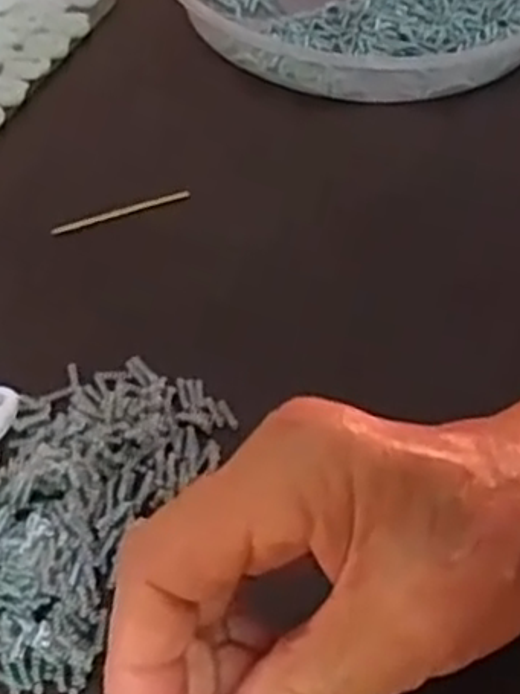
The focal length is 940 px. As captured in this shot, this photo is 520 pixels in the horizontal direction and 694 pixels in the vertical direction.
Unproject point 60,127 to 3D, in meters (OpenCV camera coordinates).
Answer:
(-0.093, -0.103, 0.444)

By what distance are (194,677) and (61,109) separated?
0.299 m

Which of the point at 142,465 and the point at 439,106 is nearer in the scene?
the point at 142,465

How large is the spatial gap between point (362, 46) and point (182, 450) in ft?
0.808

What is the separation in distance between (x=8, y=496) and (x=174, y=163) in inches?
6.50

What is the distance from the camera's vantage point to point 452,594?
0.207 metres

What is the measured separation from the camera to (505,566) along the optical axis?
0.210 metres

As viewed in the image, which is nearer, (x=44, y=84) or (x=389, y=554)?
(x=389, y=554)

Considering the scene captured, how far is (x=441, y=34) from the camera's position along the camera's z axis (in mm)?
473

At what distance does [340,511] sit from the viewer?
8.14 inches

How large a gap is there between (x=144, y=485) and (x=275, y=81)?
0.734 feet

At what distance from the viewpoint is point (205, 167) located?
420 millimetres

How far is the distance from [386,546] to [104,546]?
131 mm

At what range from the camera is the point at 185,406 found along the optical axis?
0.347 m

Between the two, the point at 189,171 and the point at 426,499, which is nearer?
the point at 426,499

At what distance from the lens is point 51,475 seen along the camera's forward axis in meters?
0.328

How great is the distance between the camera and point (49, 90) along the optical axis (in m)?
0.461

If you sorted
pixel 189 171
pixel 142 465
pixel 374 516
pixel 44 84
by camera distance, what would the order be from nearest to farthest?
pixel 374 516, pixel 142 465, pixel 189 171, pixel 44 84

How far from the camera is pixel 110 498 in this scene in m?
0.326

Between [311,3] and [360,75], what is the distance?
0.082 metres

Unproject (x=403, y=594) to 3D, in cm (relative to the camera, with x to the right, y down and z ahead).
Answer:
(3.0, 5.0, 20.6)

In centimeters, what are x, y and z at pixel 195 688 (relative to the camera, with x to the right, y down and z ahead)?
(-1.3, 7.5, 23.3)

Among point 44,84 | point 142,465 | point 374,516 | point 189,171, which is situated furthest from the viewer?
point 44,84
